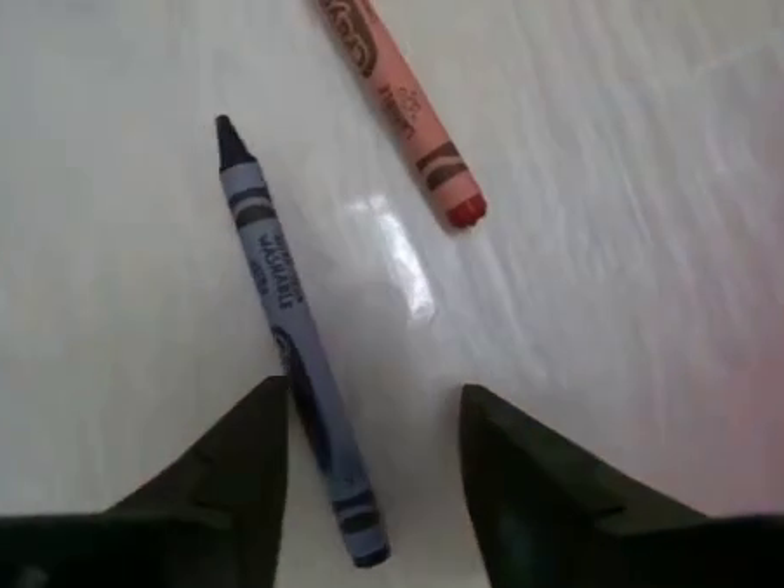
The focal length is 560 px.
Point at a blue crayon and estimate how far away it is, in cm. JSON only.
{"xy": [318, 399], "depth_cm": 11.5}
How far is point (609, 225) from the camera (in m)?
0.123
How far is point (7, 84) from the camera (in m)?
0.122
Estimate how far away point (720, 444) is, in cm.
12.3
